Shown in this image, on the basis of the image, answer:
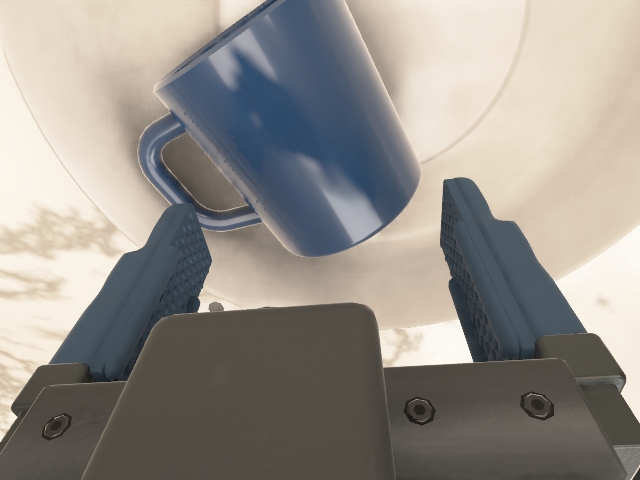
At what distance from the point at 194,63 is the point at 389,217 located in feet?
0.311

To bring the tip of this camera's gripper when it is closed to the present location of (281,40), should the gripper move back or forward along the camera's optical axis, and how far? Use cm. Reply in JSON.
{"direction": "back", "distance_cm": 2.3}

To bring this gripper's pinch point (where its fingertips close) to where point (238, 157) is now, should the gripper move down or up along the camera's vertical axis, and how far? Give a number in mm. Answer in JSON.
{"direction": "up", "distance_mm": 25}

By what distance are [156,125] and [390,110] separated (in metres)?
0.103

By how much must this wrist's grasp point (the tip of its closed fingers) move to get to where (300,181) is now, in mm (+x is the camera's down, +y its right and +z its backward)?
(-16, -7, -3)

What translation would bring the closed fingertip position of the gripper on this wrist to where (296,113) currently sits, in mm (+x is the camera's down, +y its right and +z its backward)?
(-38, -8, 12)

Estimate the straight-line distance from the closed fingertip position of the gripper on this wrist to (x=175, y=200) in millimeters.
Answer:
86

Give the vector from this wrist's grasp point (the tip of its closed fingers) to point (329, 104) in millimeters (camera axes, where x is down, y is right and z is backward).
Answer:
(-42, 4, 9)

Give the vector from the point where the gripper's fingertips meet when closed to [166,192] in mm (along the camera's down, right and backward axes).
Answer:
(-17, -74, -44)

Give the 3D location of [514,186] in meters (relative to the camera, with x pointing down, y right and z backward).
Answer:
(-0.030, 0.108, -0.230)

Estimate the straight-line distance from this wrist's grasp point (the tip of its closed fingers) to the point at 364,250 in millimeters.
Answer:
100

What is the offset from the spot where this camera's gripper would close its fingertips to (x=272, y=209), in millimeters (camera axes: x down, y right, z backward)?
(-6, -20, -17)

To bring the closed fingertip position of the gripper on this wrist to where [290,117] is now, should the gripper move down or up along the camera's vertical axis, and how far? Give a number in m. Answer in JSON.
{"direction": "up", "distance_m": 0.037}

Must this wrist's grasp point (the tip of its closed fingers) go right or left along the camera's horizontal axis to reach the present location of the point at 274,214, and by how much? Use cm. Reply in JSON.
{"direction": "left", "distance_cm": 1.9}

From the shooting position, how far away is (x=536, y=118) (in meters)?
0.215

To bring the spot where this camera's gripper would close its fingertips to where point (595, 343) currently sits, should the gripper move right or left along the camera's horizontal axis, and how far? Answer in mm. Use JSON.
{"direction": "right", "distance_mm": 54}

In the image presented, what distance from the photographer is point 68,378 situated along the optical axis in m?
0.090

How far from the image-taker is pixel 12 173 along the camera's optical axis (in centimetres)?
26.2

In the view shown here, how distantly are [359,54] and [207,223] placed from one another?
0.110 m

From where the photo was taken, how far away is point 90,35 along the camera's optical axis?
177 mm
